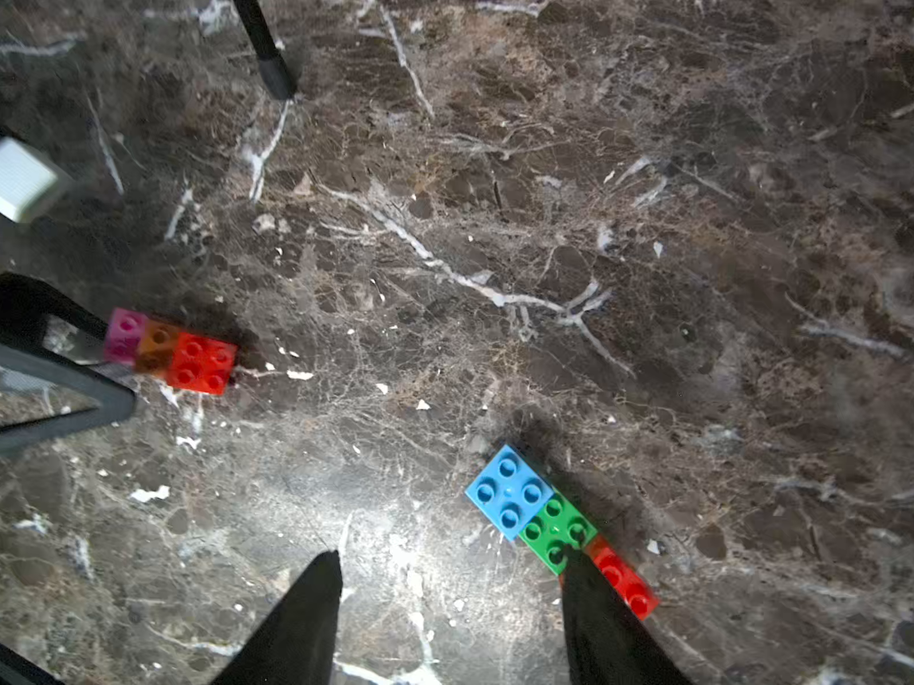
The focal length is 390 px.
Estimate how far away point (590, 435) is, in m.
0.225
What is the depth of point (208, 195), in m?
0.279
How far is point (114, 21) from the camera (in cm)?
30.4
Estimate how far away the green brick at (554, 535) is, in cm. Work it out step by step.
Real size ≈ 3.1 cm
Edges: (537, 554), (578, 510)
Apparent size = √((578 − 537)² + (554 − 510)²) = 60 px
Distance = focal length × real size ÷ apparent size = 390 × 3.1 ÷ 60 = 20.1 cm
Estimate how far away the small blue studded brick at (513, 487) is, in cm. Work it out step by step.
Real size ≈ 3.1 cm
Edges: (486, 515), (532, 469)
Apparent size = √((532 − 486)² + (515 − 469)²) = 65 px
Distance = focal length × real size ÷ apparent size = 390 × 3.1 ÷ 65 = 18.6 cm
